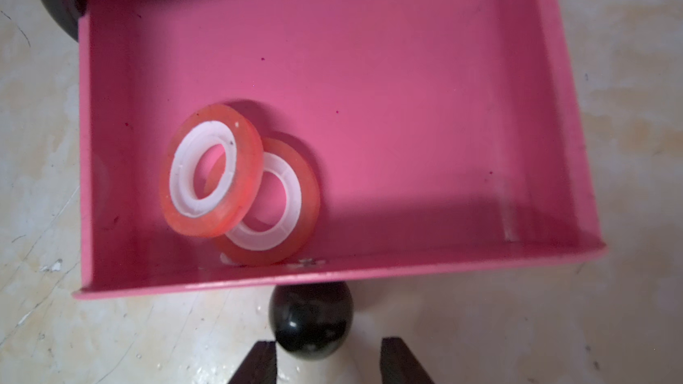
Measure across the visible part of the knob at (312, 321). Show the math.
Actual size ≈ 2.9 cm
Endpoints: (270, 324), (352, 319)
Apparent size = √((352 - 270)² + (324 - 319)²) = 82 px
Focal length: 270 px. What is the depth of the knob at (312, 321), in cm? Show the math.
Depth = focal length × actual size / apparent size = 270 × 2.9 / 82 = 9.5 cm
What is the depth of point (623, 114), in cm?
11.4
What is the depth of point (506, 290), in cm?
11.2
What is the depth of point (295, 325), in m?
0.090
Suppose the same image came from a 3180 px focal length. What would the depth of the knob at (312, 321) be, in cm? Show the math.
Depth = focal length × actual size / apparent size = 3180 × 2.9 / 82 = 112.5 cm
